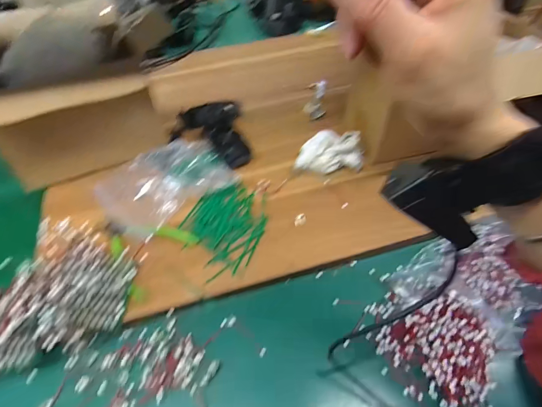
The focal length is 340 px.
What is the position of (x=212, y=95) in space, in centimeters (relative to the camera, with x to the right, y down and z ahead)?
(-11.6, -21.5, 68.5)

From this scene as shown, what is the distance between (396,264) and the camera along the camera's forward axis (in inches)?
19.25

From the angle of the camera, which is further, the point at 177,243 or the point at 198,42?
the point at 198,42

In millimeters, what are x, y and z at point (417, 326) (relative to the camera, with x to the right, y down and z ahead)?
(181, 151, 423)

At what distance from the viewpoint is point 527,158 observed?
19.2 centimetres

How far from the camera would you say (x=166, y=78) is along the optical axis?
697 millimetres

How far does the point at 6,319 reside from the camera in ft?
1.150

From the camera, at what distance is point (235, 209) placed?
0.513 metres

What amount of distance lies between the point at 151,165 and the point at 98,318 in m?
0.249

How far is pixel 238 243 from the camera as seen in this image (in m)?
0.480

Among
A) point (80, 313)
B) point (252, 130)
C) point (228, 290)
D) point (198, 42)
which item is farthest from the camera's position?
point (198, 42)

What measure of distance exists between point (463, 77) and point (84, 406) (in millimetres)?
475

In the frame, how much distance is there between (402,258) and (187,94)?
19.64 inches

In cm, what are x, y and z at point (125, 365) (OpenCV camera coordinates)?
(-17.4, 19.4, 41.0)

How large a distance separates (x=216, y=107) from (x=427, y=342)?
0.528m

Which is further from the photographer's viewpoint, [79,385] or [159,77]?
[159,77]

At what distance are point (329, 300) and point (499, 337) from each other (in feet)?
0.726

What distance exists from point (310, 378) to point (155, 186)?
337mm

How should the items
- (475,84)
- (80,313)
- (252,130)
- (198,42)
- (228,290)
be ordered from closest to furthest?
(475,84) < (80,313) < (228,290) < (252,130) < (198,42)

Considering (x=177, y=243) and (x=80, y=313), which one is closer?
(x=80, y=313)

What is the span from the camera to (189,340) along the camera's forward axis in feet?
1.392

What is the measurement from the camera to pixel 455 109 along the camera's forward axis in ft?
0.563

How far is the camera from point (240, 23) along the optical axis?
955 millimetres
